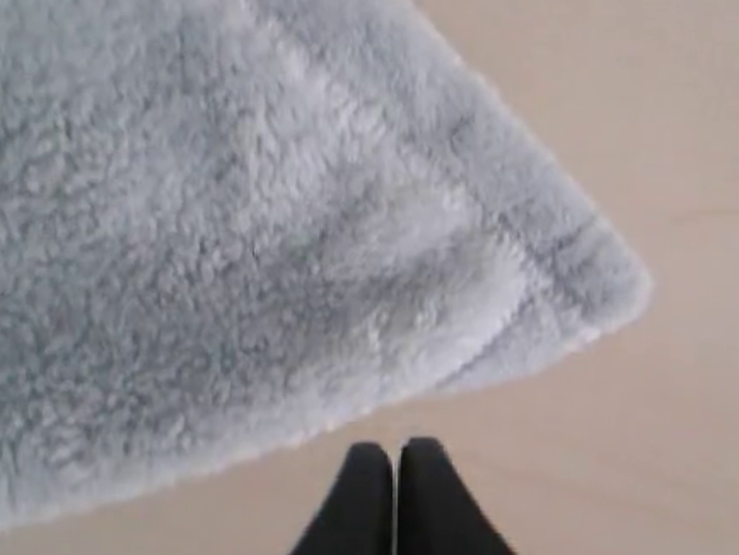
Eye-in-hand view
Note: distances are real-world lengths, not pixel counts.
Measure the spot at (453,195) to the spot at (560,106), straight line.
0.033 metres
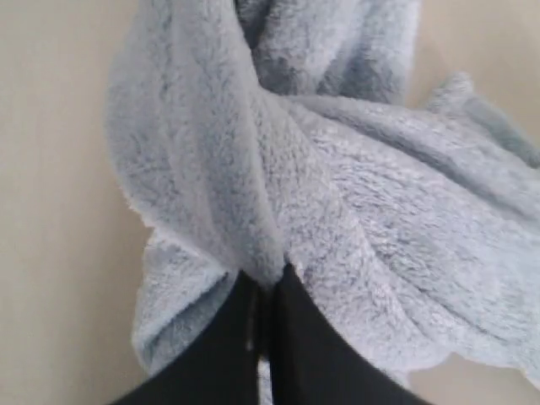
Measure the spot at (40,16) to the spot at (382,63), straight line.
0.189 metres
